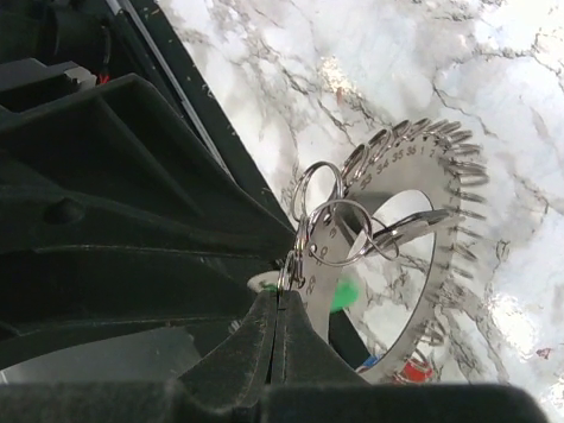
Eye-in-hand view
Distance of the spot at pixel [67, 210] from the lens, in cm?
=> roughly 11.6 centimeters
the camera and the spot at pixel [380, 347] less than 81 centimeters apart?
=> yes
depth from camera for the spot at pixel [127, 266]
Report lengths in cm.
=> roughly 17.2 centimeters
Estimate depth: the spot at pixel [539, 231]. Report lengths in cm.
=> roughly 27.6 centimeters
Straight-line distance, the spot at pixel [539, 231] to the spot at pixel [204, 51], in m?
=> roughly 0.303 meters
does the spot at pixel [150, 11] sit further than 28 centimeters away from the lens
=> yes
